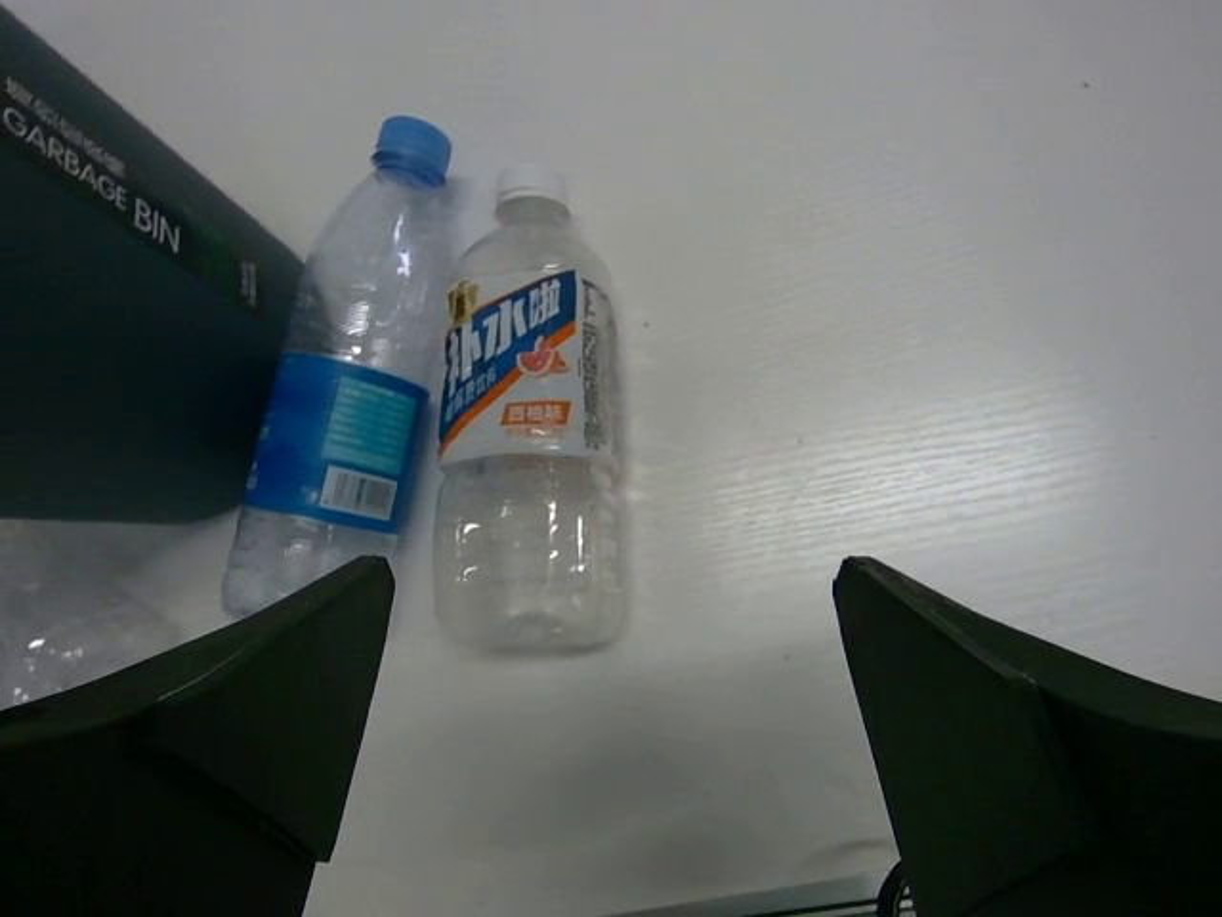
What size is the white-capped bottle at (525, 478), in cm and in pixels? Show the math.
Real size ≈ 19.4 cm
Opposite edges: (517, 169), (530, 650)
Apparent size = sqrt((530 - 517)^2 + (650 - 169)^2) = 481 px
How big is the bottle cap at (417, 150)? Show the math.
Real size ≈ 3.0 cm
Opposite edges: (378, 137), (446, 160)
Apparent size = sqrt((446 - 378)^2 + (160 - 137)^2) = 72 px
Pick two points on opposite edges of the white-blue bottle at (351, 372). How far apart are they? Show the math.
Real size ≈ 5.7 cm
Opposite edges: (283, 356), (426, 391)
Apparent size = sqrt((426 - 283)^2 + (391 - 356)^2) = 147 px
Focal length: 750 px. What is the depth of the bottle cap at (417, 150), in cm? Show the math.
Depth = focal length * real size / apparent size = 750 * 3.0 / 72 = 31.2 cm
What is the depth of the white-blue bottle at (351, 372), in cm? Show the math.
Depth = focal length * real size / apparent size = 750 * 5.7 / 147 = 29.1 cm
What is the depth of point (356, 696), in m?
0.131
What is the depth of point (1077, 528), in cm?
28.9
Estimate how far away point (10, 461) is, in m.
0.239
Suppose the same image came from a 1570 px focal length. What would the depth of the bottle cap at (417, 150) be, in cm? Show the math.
Depth = focal length * real size / apparent size = 1570 * 3.0 / 72 = 65.4 cm
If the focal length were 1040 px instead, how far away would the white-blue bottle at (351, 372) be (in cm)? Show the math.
Depth = focal length * real size / apparent size = 1040 * 5.7 / 147 = 40.3 cm
